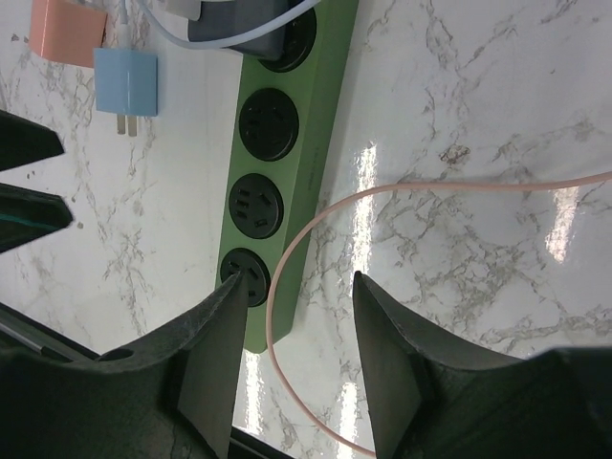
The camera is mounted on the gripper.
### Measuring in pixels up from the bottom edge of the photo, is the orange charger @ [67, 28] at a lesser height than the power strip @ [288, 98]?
no

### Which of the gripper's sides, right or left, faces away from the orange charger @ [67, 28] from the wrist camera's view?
right

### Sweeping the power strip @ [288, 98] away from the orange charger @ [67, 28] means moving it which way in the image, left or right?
right

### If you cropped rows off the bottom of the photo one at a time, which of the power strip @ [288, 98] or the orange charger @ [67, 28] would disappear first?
the power strip

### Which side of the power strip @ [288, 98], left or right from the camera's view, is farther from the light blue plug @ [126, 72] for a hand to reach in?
right

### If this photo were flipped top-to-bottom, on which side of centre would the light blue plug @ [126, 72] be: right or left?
left

